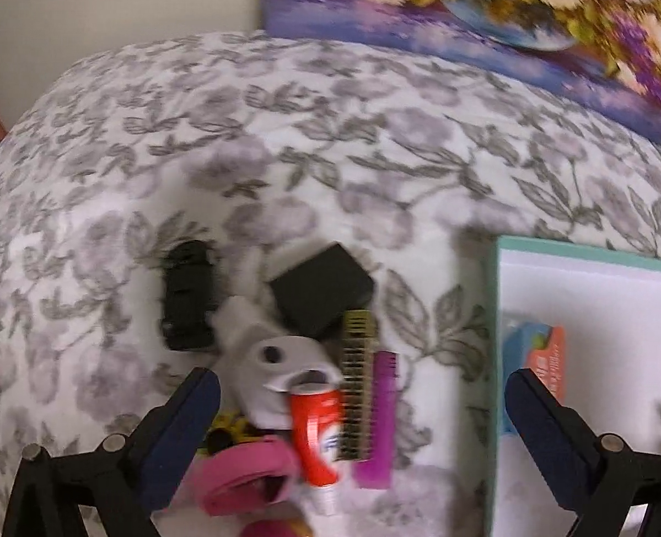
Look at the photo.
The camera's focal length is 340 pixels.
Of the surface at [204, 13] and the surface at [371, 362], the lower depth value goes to the surface at [371, 362].
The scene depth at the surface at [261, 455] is 13.0 cm.
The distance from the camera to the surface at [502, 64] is 31.7 cm.
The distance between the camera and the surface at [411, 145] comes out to 26.7 cm.
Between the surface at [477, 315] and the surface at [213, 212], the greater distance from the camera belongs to the surface at [213, 212].
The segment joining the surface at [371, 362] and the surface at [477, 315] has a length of 8.2 cm.
